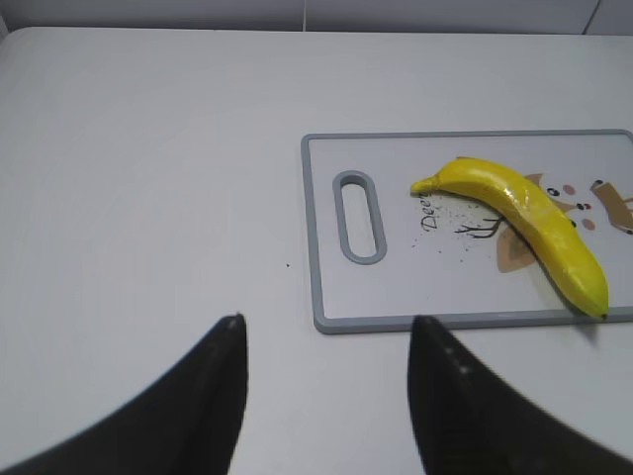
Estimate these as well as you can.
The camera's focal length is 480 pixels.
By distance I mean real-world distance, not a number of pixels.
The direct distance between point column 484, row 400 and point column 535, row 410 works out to 0.8 cm.
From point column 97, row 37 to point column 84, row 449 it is 66.8 cm.
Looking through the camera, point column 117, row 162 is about 48.1 cm away.
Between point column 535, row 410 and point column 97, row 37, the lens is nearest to point column 535, row 410.
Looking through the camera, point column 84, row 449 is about 6.6 cm away.
